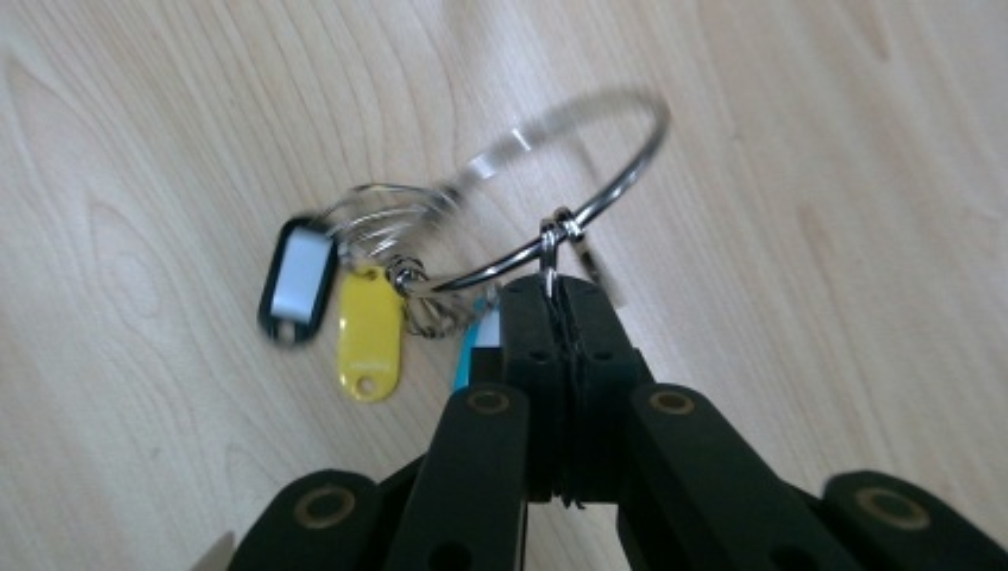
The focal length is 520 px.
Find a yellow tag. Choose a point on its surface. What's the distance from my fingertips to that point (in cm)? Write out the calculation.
Where the fingertips would meet: pixel (544, 315), depth ≈ 11.2 cm
Yellow tag: pixel (369, 341), depth ≈ 17.6 cm
Ahead = object depth − fingertip depth = 17.6 − 11.2 = 6.4 cm
Right of the fingertips ≈ -5.4 cm
Down from the fingertips ≈ 1.3 cm
Total distance = √(ahead² + right² + down²) = √(6.4² + (-5.4)² + 1.3²) = 8.5 cm
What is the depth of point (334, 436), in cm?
18.0
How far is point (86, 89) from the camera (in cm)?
17.8
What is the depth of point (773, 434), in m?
0.19
